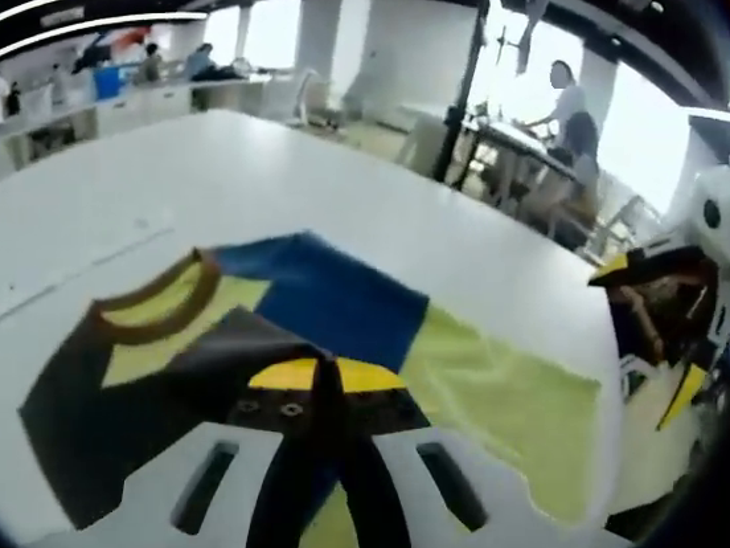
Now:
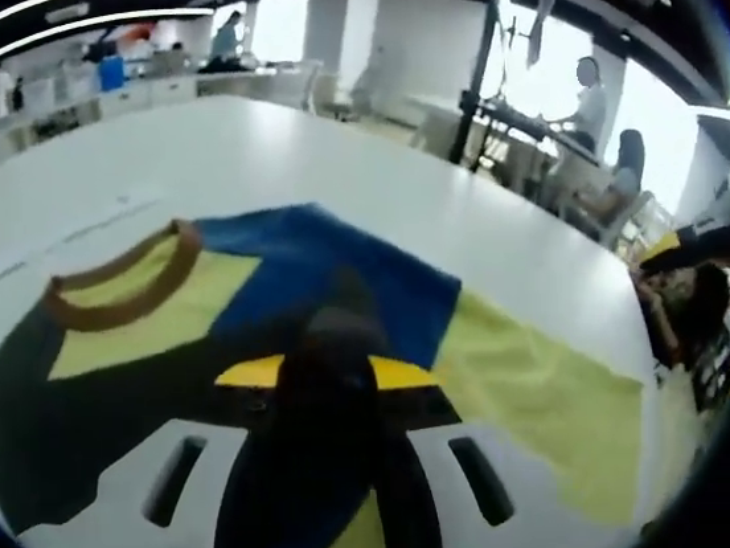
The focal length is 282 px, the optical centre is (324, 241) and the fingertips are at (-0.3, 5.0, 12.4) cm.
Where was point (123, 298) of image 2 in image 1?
[159, 317]
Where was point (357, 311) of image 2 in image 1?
[345, 328]
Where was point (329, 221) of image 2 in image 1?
[326, 250]
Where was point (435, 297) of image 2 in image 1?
[408, 312]
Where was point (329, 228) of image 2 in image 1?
[327, 256]
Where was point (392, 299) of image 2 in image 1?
[373, 314]
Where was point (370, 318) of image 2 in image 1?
[354, 332]
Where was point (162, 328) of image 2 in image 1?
[193, 342]
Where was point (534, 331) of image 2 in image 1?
[494, 338]
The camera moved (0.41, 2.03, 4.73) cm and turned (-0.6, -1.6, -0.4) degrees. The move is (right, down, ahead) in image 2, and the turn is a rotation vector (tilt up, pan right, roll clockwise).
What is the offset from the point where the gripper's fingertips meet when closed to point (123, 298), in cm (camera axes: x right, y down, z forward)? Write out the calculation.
In image 1: (159, 317)
Lens distortion: too large to triangulate
Depth by eye: about 14.4 cm
Right of the camera: about -12.8 cm
Down from the camera: about 3.7 cm
From the fingertips = (right, down, depth) - fingertips = (-12.8, 3.7, 14.4) - (-0.3, 5.0, 12.4) = (-12.5, -1.3, 2.0) cm
If I closed now, would that point be between the fingertips? no
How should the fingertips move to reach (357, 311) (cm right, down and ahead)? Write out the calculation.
In image 1: (345, 328)
Lens distortion: too large to triangulate
Depth by eye: about 15.8 cm
Right of the camera: about 1.9 cm
Down from the camera: about 4.1 cm
From the fingertips = (right, down, depth) - fingertips = (1.9, 4.1, 15.8) - (-0.3, 5.0, 12.4) = (2.2, -0.9, 3.4) cm
If I closed now, would that point be between the fingertips? no
